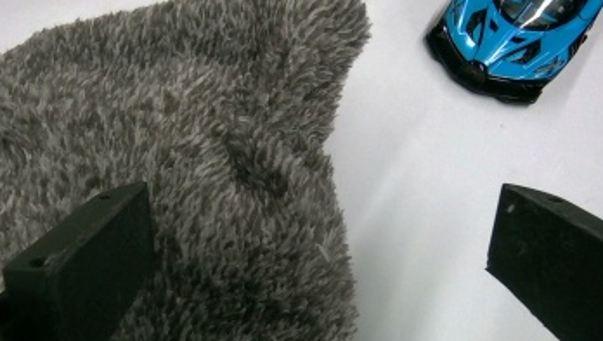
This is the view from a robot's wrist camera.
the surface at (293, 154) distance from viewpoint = 10.7 cm
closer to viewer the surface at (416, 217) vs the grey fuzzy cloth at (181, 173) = the grey fuzzy cloth at (181, 173)
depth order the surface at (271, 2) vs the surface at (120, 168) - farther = the surface at (271, 2)
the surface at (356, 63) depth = 20.9 cm
